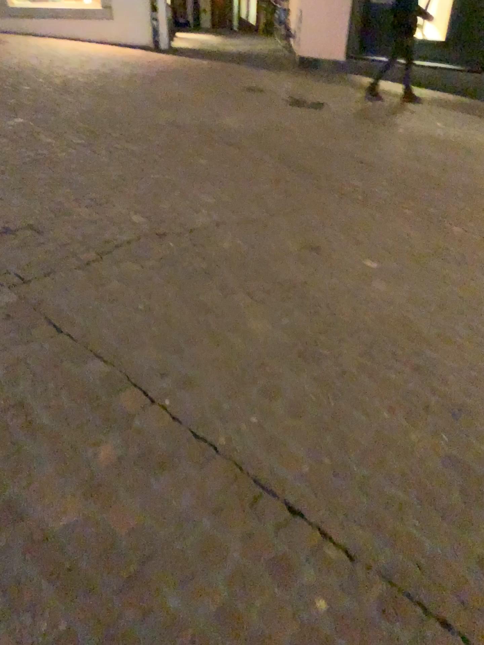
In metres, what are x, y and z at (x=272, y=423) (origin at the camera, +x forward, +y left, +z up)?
(1.82, -0.11, -0.36)

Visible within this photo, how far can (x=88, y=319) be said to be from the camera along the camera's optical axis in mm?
2174

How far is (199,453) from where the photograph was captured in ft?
5.41

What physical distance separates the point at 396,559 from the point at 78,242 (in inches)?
84.4

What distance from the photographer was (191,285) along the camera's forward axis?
101 inches

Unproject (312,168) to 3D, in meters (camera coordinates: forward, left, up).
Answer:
(4.68, -0.62, 1.28)

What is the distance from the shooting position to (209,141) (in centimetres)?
497

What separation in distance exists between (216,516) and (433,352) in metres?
1.31

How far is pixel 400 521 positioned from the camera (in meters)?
1.53

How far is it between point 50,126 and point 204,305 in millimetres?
3091

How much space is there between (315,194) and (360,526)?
2.98 m

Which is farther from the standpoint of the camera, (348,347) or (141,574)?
(348,347)

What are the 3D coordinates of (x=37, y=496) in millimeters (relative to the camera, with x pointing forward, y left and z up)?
(1451, 549, -489)

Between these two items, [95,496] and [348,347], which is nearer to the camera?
[95,496]

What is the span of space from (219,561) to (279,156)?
4107mm

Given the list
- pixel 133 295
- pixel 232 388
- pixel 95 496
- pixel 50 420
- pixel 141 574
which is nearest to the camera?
pixel 141 574

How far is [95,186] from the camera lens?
3561 millimetres

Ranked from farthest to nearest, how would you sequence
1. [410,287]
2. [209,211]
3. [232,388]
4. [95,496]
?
[209,211], [410,287], [232,388], [95,496]

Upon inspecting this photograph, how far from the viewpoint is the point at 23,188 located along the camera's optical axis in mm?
3363

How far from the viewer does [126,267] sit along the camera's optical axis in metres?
2.62

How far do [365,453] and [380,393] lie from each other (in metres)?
0.35

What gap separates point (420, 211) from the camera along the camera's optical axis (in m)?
4.11
